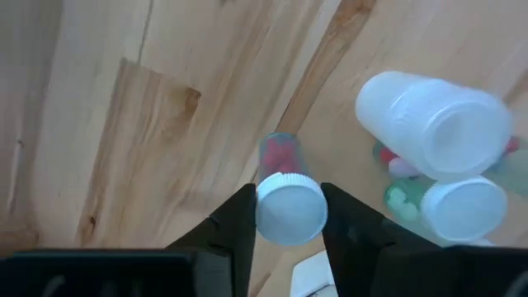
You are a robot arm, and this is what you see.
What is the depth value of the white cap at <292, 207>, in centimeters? Roughly 9.1 centimeters
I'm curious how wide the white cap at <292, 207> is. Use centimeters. Roughly 2.4 centimeters
